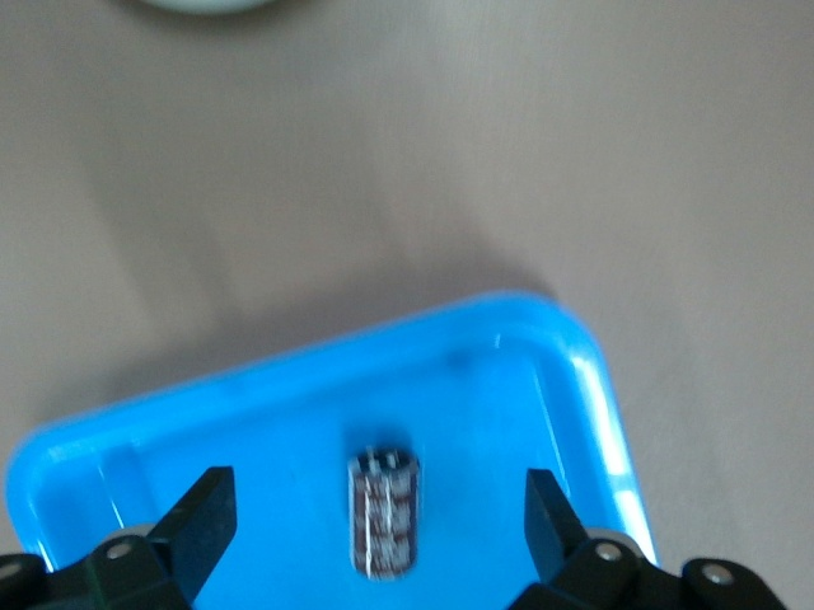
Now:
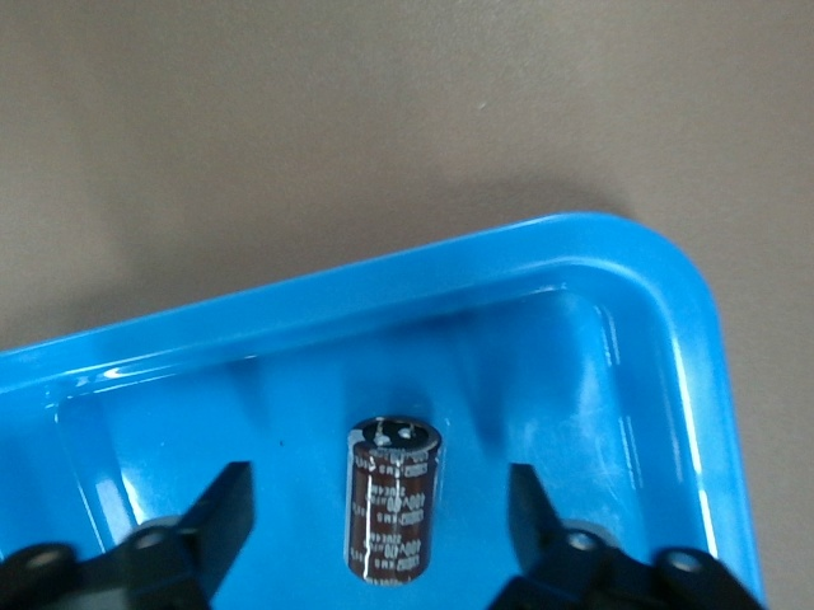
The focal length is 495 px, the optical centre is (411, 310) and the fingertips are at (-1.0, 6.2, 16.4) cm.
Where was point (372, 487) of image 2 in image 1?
[369, 503]
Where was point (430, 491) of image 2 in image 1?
[414, 503]
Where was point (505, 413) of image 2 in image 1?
[467, 441]
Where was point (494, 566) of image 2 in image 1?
[469, 558]
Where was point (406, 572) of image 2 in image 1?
[400, 567]
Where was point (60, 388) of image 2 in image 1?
[103, 446]
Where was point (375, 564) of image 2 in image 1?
[376, 564]
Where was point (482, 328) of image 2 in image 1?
[444, 376]
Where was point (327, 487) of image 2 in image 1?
[333, 505]
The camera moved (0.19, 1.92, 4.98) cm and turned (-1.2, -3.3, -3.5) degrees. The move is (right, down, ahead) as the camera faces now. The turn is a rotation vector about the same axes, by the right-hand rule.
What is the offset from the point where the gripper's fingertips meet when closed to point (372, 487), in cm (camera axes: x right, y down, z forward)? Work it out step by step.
In image 1: (369, 503)
Lens distortion: small
With the camera's turn undone = (369, 503) rotated by (1.2, 3.3, 3.5) degrees = (387, 488)
Disparity in x = 387 - 372 = 15 px
Pixels from centre = 387 - 411 = -24 px
Depth = (focal length × move right - pixels from centre × move ahead) / disparity = (495 × 0.19 - (-24) × 4.98) / 15 = (94.05 - (-119.52)) / 15 = 213.57 / 15 = 14.2 cm
Right of the camera = (x - centre x) × depth / focal length = (372 - 411) × 14.2 / 495 = -1.1 cm
Down from the camera = (y - centre y) × depth / focal length = (487 - 310) × 14.2 / 495 = 5.1 cm
From the fingertips = (right, down, depth) - fingertips = (-1.1, 5.1, 14.2) - (-1.0, 6.2, 16.4) = (-0.1, -1.1, -2.2) cm
Would the fingertips close on that exact spot? maybe
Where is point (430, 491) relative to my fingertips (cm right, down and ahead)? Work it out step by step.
In image 1: (414, 503)
Lens distortion: small
With the camera's turn undone = (414, 503) rotated by (1.2, 3.3, 3.5) degrees = (431, 492)
Disparity in x = 431 - 430 = 1 px, too small to triangulate
Depth ≈ 15.4 cm
Right of the camera = (x - centre x) × depth / focal length = (430 - 411) × 15.4 / 495 = 0.6 cm
Down from the camera = (y - centre y) × depth / focal length = (491 - 310) × 15.4 / 495 = 5.6 cm
From the fingertips = (right, down, depth) - fingertips = (0.6, 5.6, 15.4) - (-1.0, 6.2, 16.4) = (1.6, -0.6, -1.0) cm
Would the fingertips close on that exact spot? yes
